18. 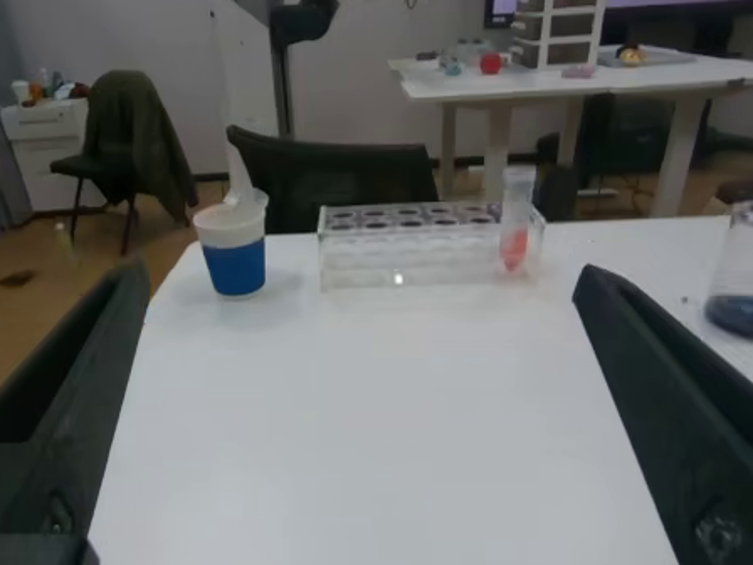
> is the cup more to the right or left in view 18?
left
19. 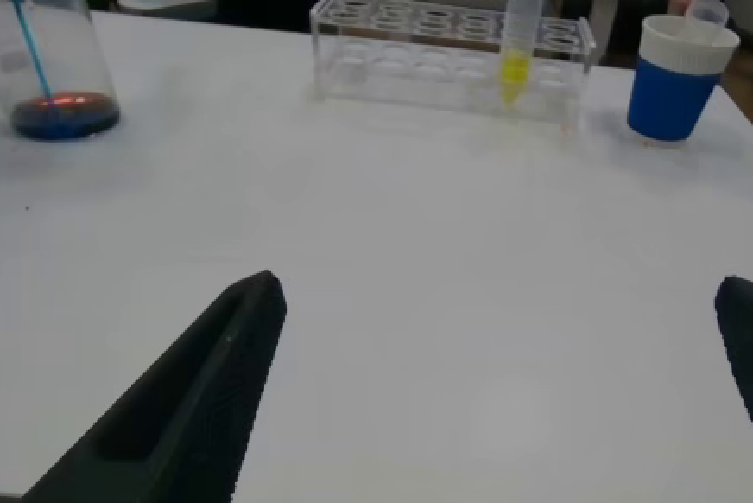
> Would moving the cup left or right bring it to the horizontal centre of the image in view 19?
left
